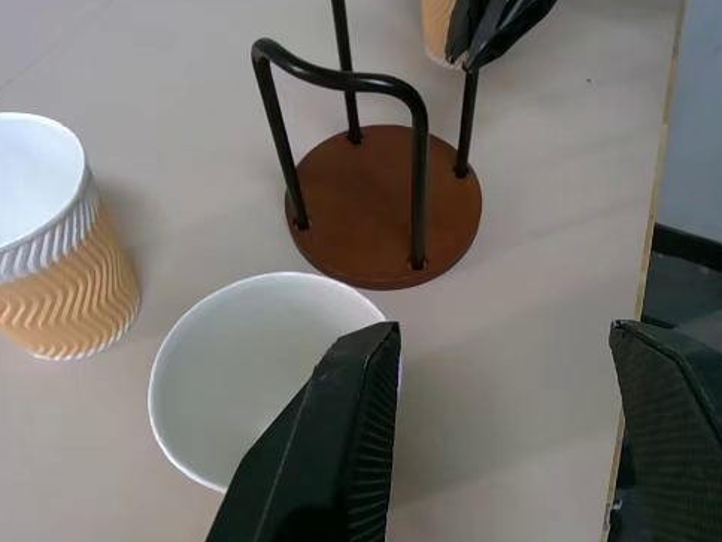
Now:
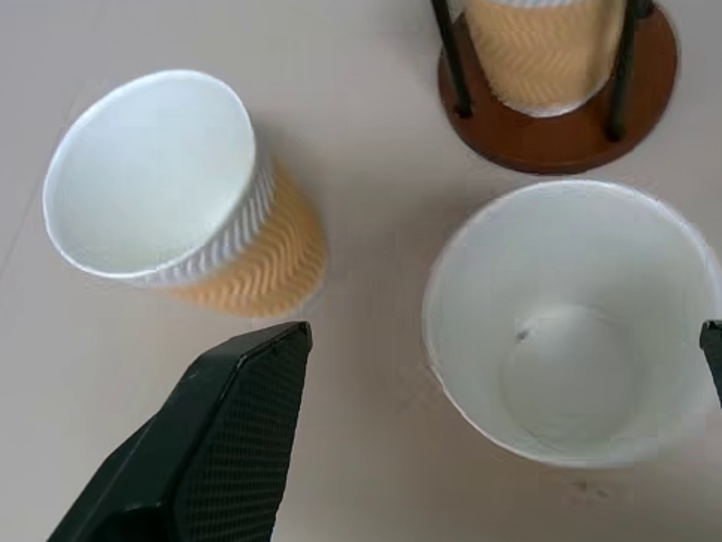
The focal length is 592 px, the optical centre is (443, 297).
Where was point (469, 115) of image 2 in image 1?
[306, 227]
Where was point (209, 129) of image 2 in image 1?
[51, 163]
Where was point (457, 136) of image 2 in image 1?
[294, 244]
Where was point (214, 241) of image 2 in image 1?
[12, 247]
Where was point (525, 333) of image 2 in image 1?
hidden
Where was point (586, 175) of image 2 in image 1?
[390, 294]
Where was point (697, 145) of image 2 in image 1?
[483, 289]
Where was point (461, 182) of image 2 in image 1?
hidden
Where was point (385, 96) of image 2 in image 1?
[241, 195]
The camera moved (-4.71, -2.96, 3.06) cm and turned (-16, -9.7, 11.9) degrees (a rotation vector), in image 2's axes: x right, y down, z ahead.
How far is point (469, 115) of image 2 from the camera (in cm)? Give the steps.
Same point in image 1: (306, 227)
Lens distortion: small
Corrected for the turn = (306, 227) rotated by (16, 9.7, -11.9) degrees = (373, 76)
Shift in x = 373 − 469 = -96 px
Pixels from centre = 373 − 443 = -70 px
Depth = (focal length × move right − pixels from centre × move ahead) / shift = (592 × (-4.71) − (-70) × 3.06) / (-96) = (-2788.32 − (-214.2)) / (-96) = -2574.12 / (-96) = 26.8 cm
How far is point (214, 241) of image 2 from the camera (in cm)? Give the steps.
Same point in image 1: (12, 247)
Lens distortion: small
Corrected for the turn = (12, 247) rotated by (16, 9.7, -11.9) degrees = (118, 165)
Shift in x = 118 − 214 = -96 px
Pixels from centre = 118 − 443 = -325 px
Depth = (focal length × move right − pixels from centre × move ahead) / shift = (592 × (-4.71) − (-325) × 3.06) / (-96) = (-2788.32 − (-994.5)) / (-96) = -1793.82 / (-96) = 18.7 cm
